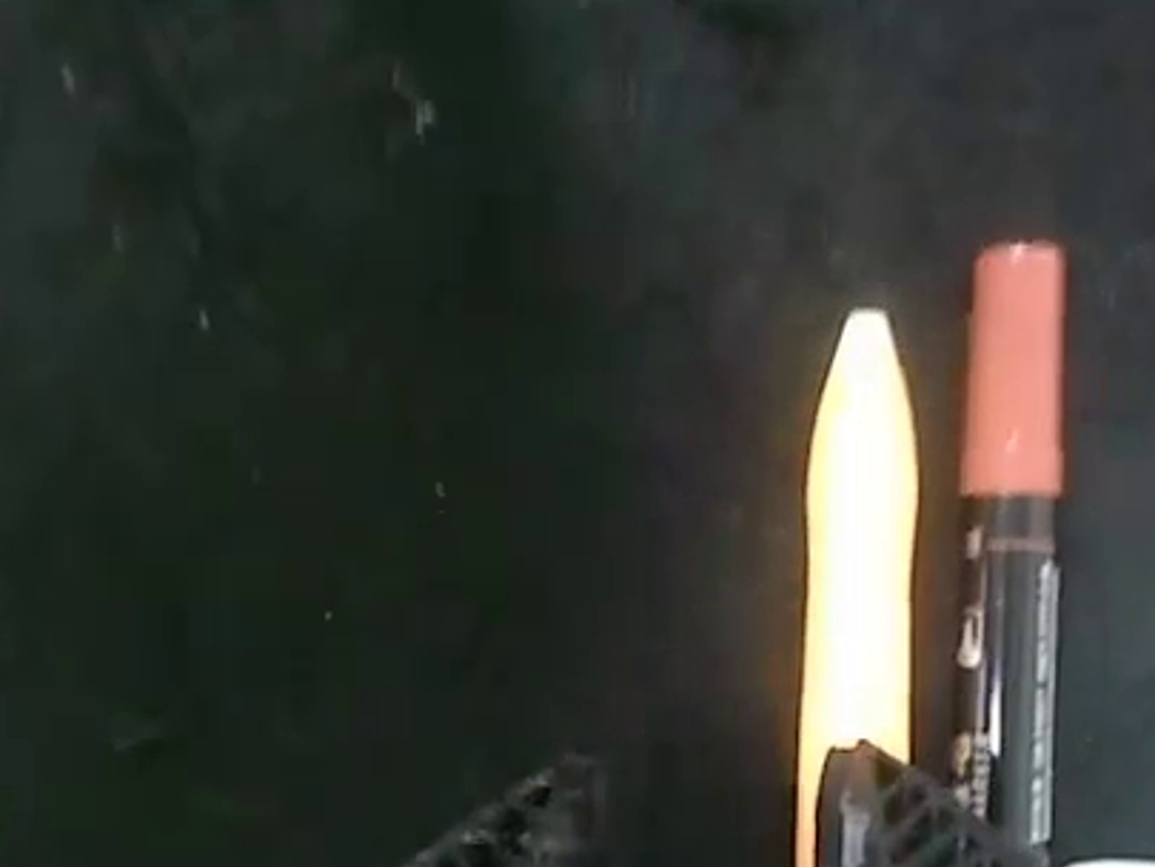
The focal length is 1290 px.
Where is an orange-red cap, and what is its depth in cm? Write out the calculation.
Pixel: (1016, 312)
Edge pixels: (1012, 243), (1012, 491)
Span in pixels = 491 - 243 = 248 px
True span ≈ 2.6 cm
Distance = focal length × true span / span in pixels = 1290 × 2.6 / 248 = 13.5 cm
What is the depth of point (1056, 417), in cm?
13.7
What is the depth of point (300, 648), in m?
0.136
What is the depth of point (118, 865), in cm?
13.5
